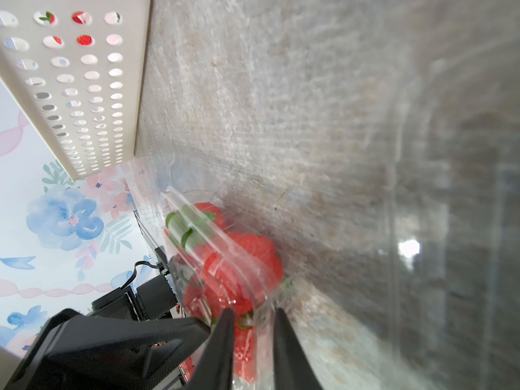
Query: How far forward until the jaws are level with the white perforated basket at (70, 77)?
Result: 10.2 cm.
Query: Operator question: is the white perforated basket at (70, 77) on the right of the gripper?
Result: No.
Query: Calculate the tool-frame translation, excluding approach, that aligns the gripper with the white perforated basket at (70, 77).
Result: Left: 12.8 cm, then up: 8.8 cm.
